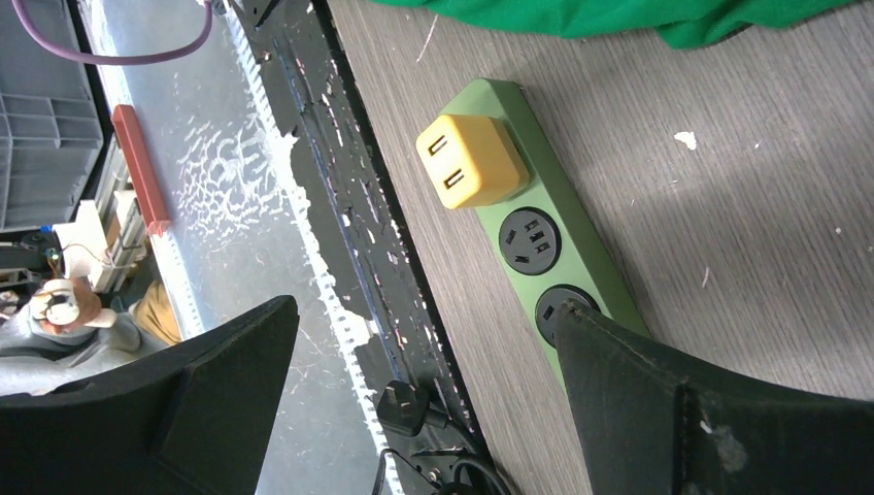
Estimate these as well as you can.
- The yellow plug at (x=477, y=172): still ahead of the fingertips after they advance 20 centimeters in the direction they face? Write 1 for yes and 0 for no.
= 0
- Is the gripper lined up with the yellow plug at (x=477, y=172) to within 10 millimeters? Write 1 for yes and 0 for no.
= 0
